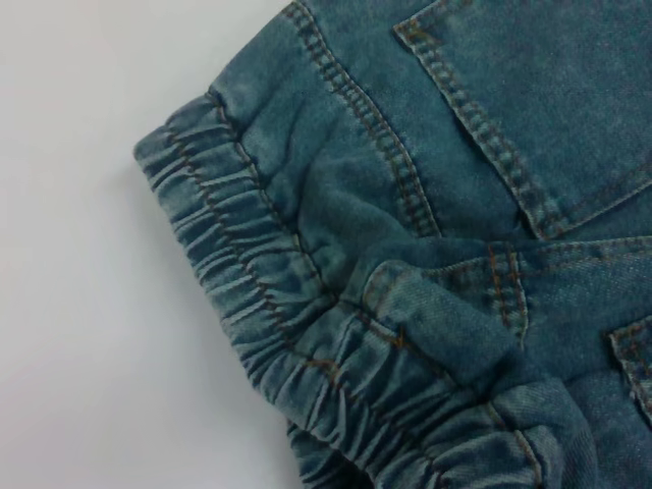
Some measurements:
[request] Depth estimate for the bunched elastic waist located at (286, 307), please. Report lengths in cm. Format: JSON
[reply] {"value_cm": 23.3}
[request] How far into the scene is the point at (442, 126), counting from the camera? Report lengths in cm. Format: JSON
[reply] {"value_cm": 25.1}
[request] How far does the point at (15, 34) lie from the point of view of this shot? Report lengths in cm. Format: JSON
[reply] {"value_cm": 30.2}
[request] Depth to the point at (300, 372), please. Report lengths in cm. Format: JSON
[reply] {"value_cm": 21.9}
